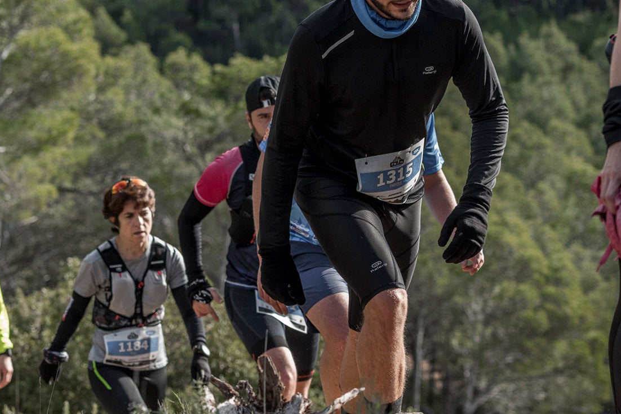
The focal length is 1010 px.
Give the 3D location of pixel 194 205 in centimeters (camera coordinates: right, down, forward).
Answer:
(-62, -1, 537)

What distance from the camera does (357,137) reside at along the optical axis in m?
3.49

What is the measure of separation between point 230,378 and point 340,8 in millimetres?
7046

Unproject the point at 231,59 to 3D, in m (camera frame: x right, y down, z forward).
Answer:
(-3.07, -5.75, 39.28)

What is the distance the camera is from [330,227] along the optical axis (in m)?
3.45

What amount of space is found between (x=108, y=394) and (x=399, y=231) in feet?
7.15

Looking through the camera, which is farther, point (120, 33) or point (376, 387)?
point (120, 33)

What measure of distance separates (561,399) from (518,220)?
258 inches

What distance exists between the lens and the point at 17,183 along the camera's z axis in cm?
3154

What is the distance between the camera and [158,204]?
31.5m

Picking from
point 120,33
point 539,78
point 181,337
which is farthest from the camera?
point 120,33

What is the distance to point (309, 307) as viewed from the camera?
4372mm

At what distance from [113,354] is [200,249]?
2.37 feet

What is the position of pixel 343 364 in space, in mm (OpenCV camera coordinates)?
(122, 597, 3892)

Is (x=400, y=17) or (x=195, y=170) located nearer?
(x=400, y=17)

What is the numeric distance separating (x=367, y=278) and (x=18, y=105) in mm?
29292

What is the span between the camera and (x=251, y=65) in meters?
37.5

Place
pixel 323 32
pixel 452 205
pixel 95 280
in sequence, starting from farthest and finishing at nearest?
pixel 95 280
pixel 452 205
pixel 323 32

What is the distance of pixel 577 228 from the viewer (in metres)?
42.8

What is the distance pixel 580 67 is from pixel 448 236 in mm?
68320

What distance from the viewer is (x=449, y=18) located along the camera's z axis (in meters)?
3.45

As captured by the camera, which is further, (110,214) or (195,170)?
(195,170)

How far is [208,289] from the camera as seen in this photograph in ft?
17.7
